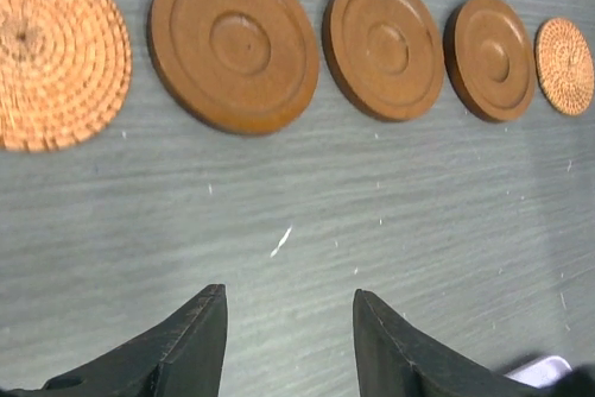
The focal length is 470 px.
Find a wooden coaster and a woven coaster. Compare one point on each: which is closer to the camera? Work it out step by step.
Wooden coaster: pixel (383, 42), depth ≈ 34.2 cm
Woven coaster: pixel (562, 51), depth ≈ 46.4 cm
Compare the depths: 34.2 < 46.4
Closer: wooden coaster
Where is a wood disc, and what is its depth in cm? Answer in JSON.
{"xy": [232, 38], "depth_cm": 28.1}
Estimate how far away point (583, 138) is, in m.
0.484
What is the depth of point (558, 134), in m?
0.461
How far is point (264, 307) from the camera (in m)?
0.286
